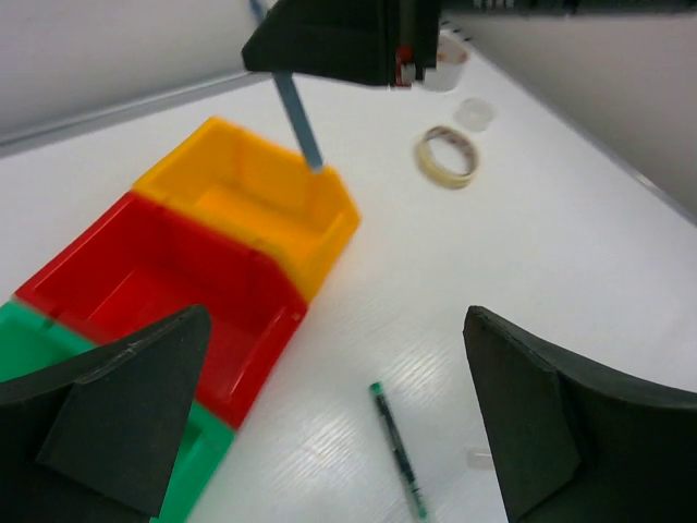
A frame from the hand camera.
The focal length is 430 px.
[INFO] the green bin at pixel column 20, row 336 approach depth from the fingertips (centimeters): 6.9
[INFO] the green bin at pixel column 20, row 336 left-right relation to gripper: left
